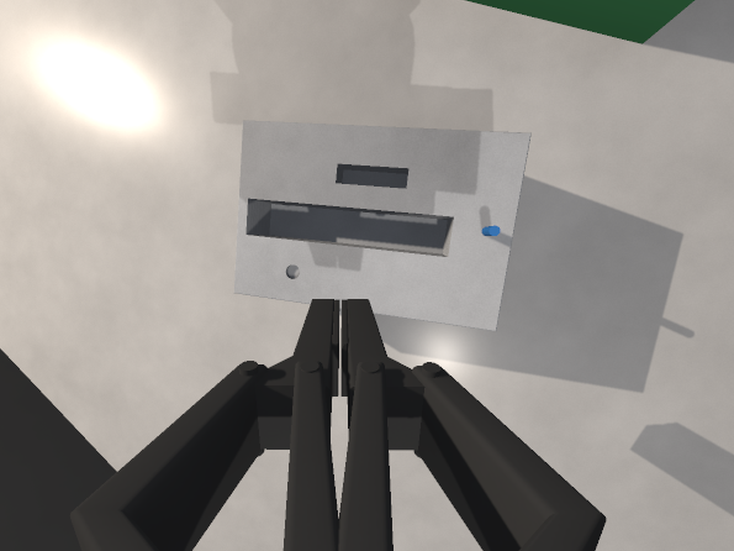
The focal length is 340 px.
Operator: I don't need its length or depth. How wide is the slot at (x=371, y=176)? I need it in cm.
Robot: 1
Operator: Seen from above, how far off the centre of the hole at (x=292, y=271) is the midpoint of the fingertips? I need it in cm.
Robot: 4
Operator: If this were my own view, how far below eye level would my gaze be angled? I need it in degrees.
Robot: 80
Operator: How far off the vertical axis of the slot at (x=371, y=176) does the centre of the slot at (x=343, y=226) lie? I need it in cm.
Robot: 3
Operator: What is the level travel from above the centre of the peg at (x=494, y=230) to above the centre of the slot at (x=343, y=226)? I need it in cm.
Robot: 7
